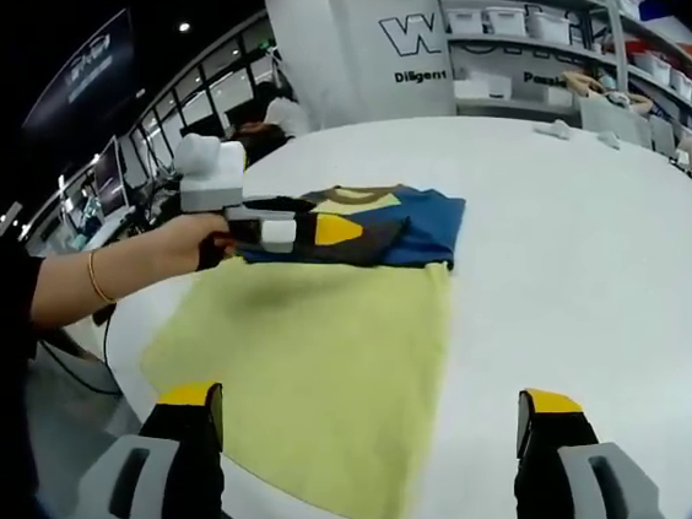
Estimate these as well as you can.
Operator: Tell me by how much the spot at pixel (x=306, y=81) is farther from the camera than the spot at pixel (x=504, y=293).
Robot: 190.1 cm
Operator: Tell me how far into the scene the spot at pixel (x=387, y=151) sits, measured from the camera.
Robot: 61.3 cm
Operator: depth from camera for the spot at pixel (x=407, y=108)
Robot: 225.7 cm
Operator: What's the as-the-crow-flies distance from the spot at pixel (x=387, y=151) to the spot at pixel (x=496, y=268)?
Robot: 47.5 cm
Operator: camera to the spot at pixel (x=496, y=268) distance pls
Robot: 23.5 cm
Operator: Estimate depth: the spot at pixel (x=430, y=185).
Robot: 40.8 cm
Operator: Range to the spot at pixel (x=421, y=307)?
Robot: 22.5 cm
